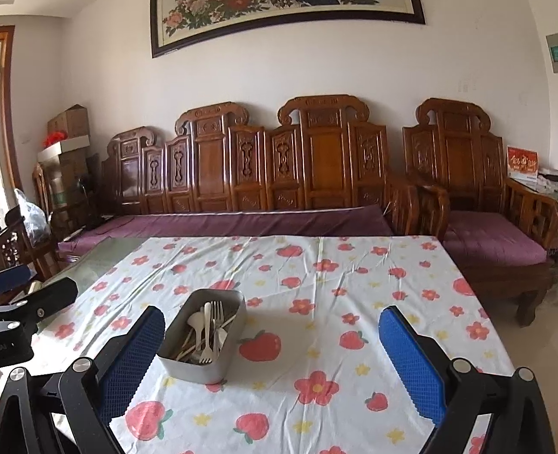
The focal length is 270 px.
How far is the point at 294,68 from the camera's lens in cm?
136.6

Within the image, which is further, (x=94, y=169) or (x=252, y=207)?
(x=94, y=169)

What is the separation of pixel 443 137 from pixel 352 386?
1.442 meters

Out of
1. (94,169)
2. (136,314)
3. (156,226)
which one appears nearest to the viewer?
(136,314)

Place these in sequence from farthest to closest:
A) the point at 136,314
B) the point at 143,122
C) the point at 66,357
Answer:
the point at 143,122 > the point at 136,314 > the point at 66,357

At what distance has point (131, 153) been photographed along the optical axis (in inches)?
67.94

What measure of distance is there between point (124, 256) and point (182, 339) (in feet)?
1.843

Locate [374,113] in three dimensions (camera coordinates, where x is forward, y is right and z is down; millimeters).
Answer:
(1365, 554, -660)

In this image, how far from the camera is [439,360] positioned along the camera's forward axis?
0.234 feet

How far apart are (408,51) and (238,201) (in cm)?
140.8

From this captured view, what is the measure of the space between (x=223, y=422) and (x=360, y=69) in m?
1.644

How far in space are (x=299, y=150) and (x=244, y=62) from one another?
26.41 inches

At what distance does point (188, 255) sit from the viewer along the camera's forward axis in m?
0.839

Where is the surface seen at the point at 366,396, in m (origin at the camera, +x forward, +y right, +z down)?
(0.331, 0.136, 0.258)

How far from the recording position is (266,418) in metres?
0.315

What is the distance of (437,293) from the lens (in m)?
0.534

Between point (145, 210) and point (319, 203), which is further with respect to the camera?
point (145, 210)

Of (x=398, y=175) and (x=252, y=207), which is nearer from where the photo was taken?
(x=398, y=175)

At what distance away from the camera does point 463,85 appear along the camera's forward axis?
1151 mm

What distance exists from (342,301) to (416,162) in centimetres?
112.8

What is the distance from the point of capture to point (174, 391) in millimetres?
360

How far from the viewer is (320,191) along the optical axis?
4.829ft

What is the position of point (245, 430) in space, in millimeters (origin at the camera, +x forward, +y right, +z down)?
(294, -47, 290)
